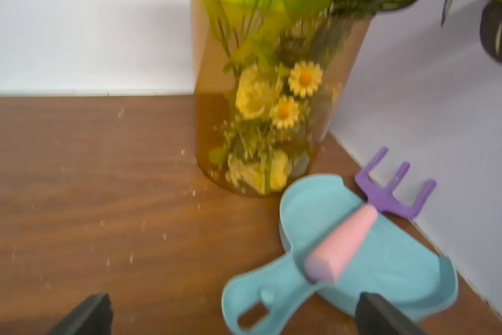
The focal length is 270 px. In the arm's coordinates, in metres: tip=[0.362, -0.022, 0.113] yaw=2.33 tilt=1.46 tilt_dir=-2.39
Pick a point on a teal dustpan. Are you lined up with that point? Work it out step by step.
Teal dustpan: pixel (395, 268)
Spot straight below the gripper: below the picture
Gap right in the picture: about 0.152 m
Gap up in the picture: about 0.093 m
Picture right, in the arm's axes = (cos(yaw), sin(yaw)) = (cos(2.33), sin(2.33)) = (-0.688, 0.725)
Picture up, in the arm's axes = (-sin(yaw), cos(yaw)) = (-0.725, -0.688)
Move = gap right * picture right + gap up * picture up = 0.152 * (-0.688, 0.725) + 0.093 * (-0.725, -0.688) = (-0.172, 0.046) m
Goal = tip + move = (0.362, -0.022) + (-0.172, 0.046) = (0.190, 0.024) m
Length of the move = sqrt((-0.172)^2 + 0.046^2) = 0.178 m
Lined up (within 0.02 m)? 0.178 >= 0.02, so no
